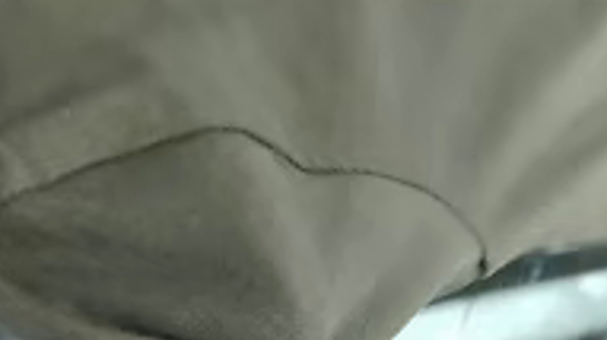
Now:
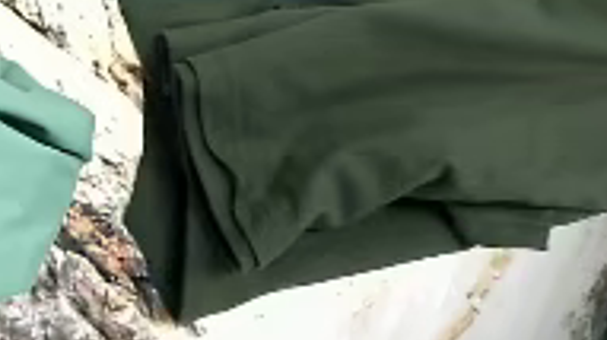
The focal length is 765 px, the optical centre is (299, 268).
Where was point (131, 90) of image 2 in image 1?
out of view
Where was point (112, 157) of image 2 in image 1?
out of view
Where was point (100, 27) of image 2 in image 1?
out of view
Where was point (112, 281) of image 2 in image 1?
out of view
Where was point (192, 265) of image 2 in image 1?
out of view
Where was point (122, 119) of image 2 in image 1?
out of view
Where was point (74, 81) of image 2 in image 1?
out of view
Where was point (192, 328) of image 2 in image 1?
out of view
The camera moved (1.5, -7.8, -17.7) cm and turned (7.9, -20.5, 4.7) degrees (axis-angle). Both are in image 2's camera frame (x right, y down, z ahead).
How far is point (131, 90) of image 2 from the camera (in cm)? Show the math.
Match in image 1: out of view, so can't triangulate
Depth ≈ 35.5 cm
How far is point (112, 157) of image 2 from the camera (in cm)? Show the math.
Match in image 1: out of view, so can't triangulate
Depth ≈ 36.0 cm
